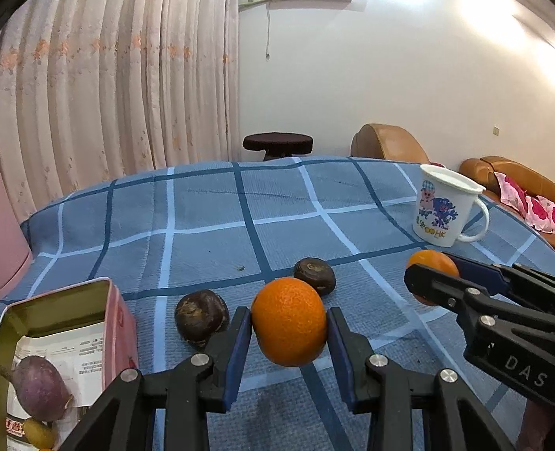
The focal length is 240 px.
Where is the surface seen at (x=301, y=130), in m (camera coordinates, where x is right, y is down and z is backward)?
(0.247, -0.997, -2.404)

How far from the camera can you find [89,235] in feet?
0.926

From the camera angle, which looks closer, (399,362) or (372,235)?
(399,362)

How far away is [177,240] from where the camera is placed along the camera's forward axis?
27.8cm

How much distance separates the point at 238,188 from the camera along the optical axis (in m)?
0.355

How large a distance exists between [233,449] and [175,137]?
5.778 ft

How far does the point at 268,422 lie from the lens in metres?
0.111

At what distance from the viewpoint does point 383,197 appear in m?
0.380

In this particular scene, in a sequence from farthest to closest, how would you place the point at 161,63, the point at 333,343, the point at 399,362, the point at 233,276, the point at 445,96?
the point at 445,96
the point at 161,63
the point at 233,276
the point at 399,362
the point at 333,343

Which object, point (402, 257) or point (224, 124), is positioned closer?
point (402, 257)

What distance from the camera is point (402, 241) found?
29.2 centimetres

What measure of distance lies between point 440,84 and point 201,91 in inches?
89.69

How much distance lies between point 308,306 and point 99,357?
0.573ft

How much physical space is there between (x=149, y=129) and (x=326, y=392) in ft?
4.984

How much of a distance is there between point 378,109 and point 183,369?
259.5 centimetres

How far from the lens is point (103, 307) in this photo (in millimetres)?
165

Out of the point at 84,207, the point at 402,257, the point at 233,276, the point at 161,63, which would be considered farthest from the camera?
the point at 161,63

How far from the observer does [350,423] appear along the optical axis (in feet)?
0.351

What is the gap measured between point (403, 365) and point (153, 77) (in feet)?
5.346

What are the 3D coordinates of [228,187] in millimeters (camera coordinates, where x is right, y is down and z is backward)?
(-73, -57, -352)

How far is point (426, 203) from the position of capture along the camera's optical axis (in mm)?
281

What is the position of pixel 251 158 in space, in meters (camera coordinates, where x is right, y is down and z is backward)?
(-0.284, -0.721, -2.527)

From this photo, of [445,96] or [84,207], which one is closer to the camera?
[84,207]
